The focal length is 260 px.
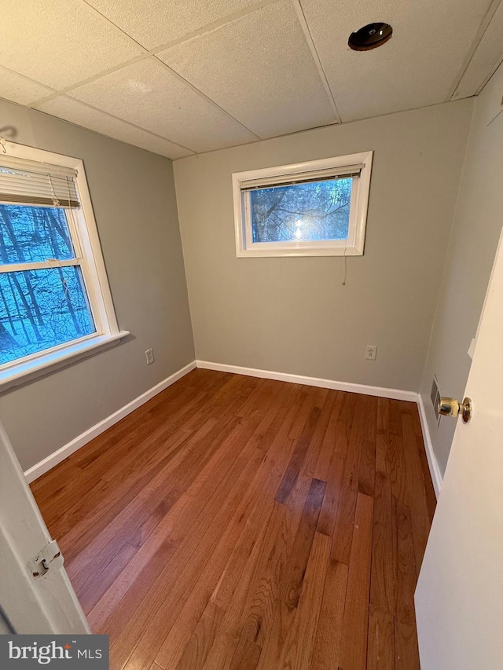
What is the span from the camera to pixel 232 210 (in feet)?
7.69

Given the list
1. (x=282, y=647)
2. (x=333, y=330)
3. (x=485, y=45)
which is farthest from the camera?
(x=333, y=330)

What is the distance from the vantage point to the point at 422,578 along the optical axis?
3.07 ft

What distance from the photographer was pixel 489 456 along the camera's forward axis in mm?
553

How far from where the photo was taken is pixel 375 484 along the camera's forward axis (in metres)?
1.52

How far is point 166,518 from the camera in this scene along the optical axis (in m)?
1.38

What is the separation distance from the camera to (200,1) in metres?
0.88

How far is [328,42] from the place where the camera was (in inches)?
42.2

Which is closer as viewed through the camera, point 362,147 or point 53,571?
point 53,571

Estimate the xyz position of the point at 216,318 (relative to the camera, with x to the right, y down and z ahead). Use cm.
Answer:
(-37, -18, 279)

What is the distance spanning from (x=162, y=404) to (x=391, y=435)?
188 cm

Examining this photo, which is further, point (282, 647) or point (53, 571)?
point (282, 647)

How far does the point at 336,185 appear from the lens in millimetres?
2027

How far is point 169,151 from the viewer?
7.24 ft

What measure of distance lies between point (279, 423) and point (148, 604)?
1.25 m

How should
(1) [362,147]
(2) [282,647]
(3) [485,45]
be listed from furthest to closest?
(1) [362,147] → (3) [485,45] → (2) [282,647]

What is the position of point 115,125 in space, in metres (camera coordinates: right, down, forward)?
(-0.88, -1.36, 1.70)

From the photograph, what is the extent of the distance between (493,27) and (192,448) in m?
2.55

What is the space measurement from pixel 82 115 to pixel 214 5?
3.71 ft

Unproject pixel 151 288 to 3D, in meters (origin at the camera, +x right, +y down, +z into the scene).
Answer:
(-0.90, -0.42, 2.35)

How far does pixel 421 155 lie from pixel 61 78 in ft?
6.75

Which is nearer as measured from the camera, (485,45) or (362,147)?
(485,45)

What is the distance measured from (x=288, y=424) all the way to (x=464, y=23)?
7.26 ft
